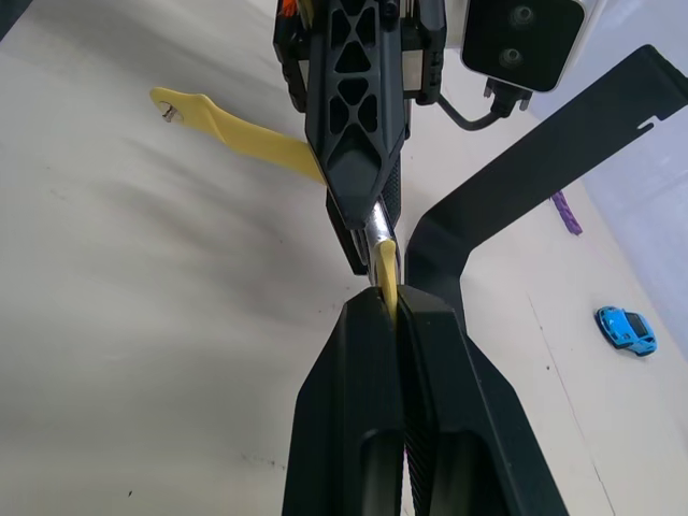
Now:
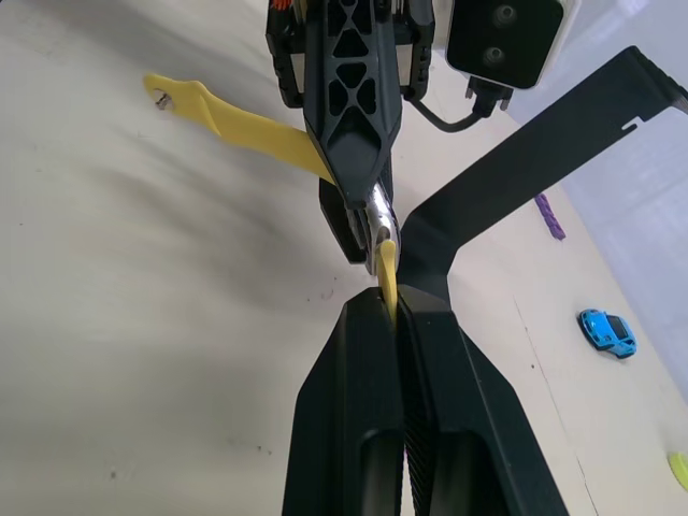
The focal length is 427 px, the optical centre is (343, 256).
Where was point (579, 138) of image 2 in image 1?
[594, 138]
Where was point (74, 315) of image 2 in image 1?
[88, 333]
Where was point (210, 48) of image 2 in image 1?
[218, 56]
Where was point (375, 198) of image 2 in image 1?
[375, 217]
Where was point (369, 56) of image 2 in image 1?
[371, 71]
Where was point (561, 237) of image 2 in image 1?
[578, 232]
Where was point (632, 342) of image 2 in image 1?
[652, 339]
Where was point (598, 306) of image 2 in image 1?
[616, 304]
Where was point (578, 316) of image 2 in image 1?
[596, 314]
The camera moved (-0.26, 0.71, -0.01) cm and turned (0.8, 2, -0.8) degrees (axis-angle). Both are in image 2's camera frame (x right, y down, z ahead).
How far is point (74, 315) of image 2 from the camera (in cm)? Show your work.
In image 1: (88, 333)
Lens distortion: small
Without the rotation = (88, 333) rotated by (-0.8, -2, 0.8) degrees = (66, 337)
Shift in y = 337 - 315 = 22 px
Pixels from centre = 337 - 256 = 81 px
Depth = (focal length × move down - pixels from centre × move ahead) / shift = (427 × 0.71 - 81 × (-0.01)) / 22 = (303.17 - (-0.81)) / 22 = 303.98 / 22 = 13.8 cm
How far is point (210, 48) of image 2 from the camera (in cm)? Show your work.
In image 1: (218, 56)
Lens distortion: small
Without the rotation = (218, 56) rotated by (-0.8, -2, 0.8) degrees = (205, 59)
Shift in y = 59 - 48 = 11 px
Pixels from centre = 59 - 256 = -197 px
Depth = (focal length × move down - pixels from centre × move ahead) / shift = (427 × 0.71 - (-197) × (-0.01)) / 11 = (303.17 - 1.97) / 11 = 301.2 / 11 = 27.4 cm
